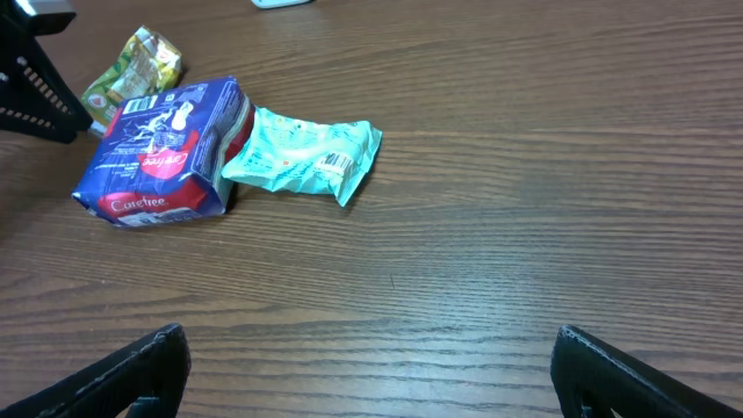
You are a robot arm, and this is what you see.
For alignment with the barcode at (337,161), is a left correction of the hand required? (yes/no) yes
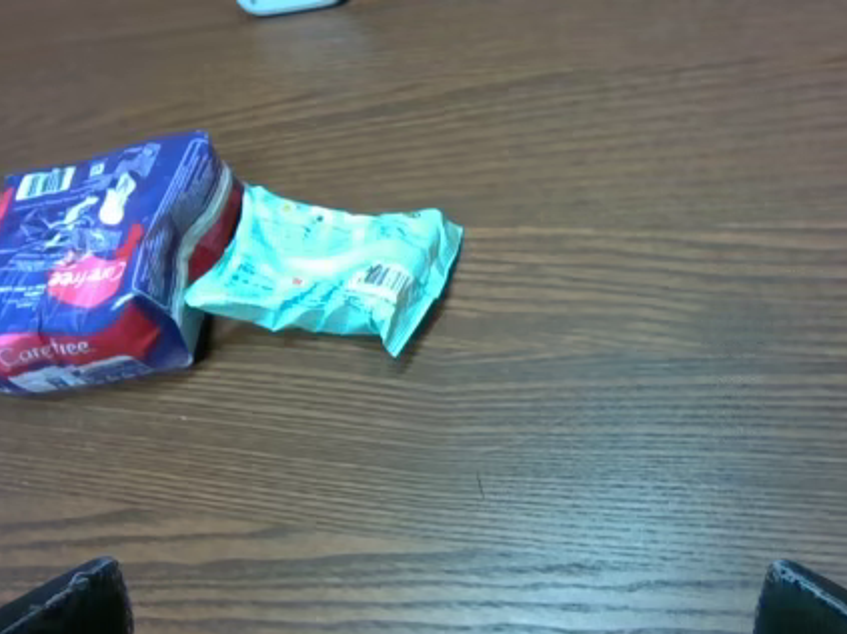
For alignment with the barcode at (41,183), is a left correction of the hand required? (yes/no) yes
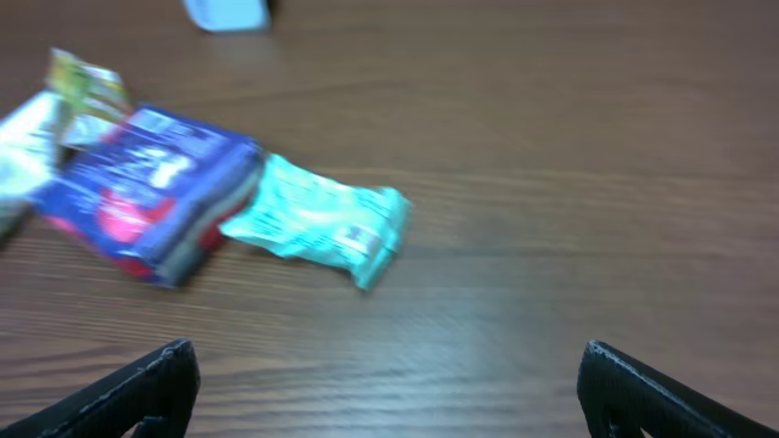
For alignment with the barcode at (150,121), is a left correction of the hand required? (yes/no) yes
